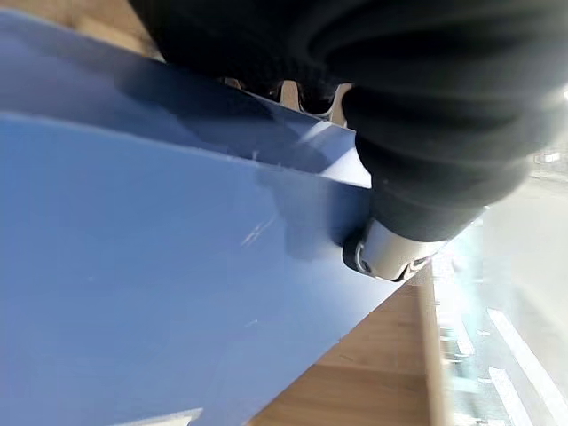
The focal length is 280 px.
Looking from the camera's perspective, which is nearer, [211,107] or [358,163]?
[211,107]

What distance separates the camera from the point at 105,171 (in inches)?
2.55

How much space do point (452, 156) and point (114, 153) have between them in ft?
0.23

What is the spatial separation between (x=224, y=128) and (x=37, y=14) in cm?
44.1

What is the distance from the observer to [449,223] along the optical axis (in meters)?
0.07

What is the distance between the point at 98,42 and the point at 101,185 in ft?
0.15

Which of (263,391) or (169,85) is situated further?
(263,391)

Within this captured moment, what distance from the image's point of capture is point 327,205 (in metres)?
0.10

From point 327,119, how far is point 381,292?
0.10 metres

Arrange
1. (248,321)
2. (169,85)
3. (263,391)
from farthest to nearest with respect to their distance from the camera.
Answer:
(263,391), (248,321), (169,85)

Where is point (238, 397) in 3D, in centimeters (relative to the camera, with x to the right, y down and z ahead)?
(-3.7, 11.8, 19.4)

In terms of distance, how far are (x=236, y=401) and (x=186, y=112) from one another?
20.0 centimetres

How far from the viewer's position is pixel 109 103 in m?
0.06

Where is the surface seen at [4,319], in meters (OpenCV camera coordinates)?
(-0.080, 0.026, 0.077)

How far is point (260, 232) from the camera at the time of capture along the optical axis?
9.5 centimetres

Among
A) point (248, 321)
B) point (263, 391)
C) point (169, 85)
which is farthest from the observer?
point (263, 391)

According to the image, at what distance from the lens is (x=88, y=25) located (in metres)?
0.36

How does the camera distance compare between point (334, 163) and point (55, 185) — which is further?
point (334, 163)

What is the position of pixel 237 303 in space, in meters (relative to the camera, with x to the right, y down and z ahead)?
(-0.023, 0.032, 0.116)

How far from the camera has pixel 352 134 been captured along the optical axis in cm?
11.7

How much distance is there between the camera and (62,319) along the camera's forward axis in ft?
0.28

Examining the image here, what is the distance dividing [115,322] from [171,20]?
9.3cm

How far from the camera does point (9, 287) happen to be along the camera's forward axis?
0.244ft
